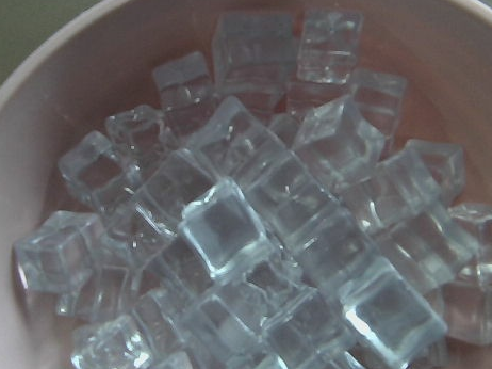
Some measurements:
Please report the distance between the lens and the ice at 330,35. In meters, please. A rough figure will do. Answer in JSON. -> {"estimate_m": 0.16}
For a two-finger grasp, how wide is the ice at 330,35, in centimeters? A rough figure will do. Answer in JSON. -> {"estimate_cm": 2}
